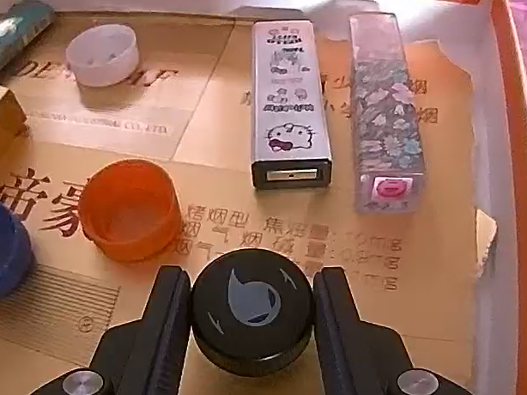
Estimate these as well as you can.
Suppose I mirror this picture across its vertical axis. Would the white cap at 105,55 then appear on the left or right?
right
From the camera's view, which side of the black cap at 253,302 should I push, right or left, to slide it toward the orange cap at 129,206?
right
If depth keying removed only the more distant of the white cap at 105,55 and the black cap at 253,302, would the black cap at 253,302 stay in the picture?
yes
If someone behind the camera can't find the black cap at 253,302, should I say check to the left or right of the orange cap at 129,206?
right
